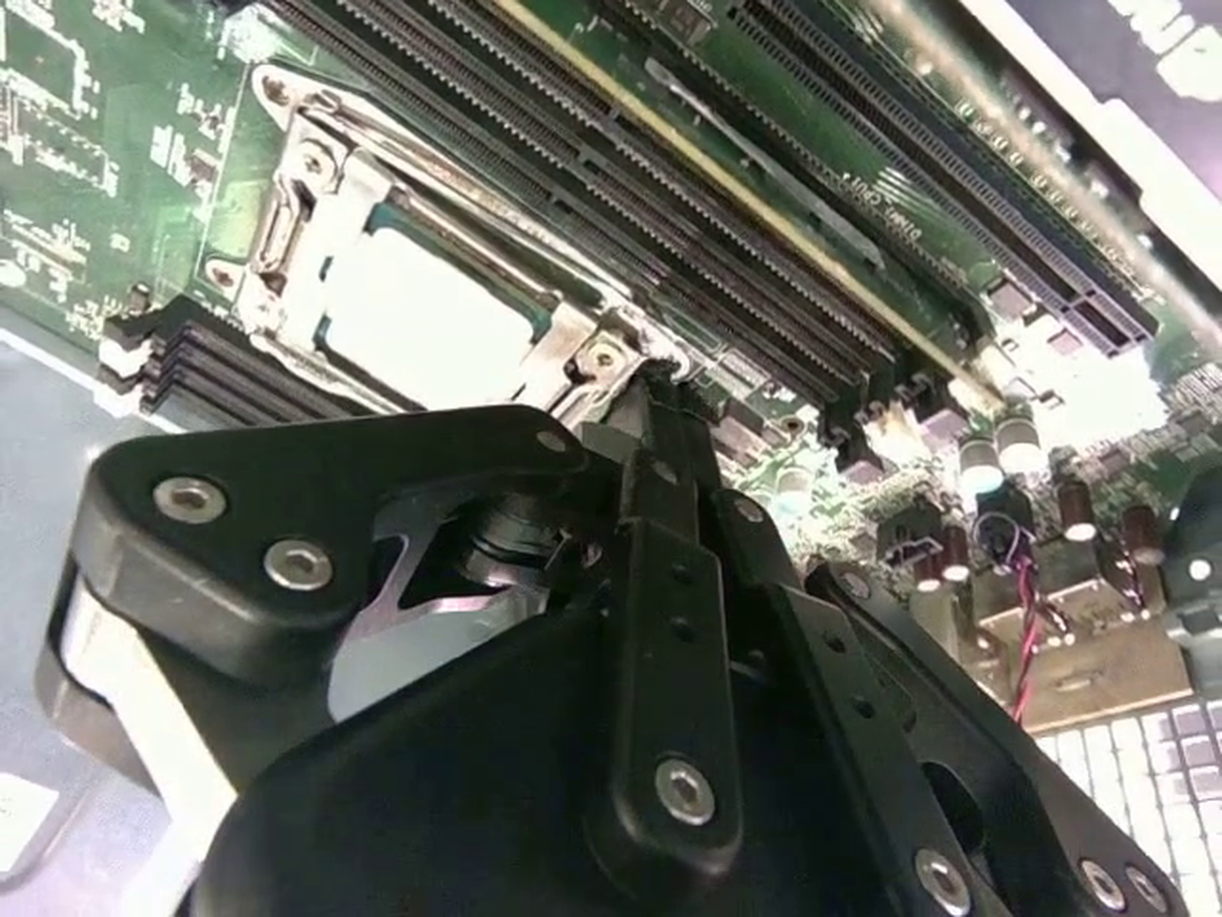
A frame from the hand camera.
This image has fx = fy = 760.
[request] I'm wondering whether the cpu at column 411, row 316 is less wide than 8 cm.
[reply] yes
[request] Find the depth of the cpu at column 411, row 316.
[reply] 16.6 cm
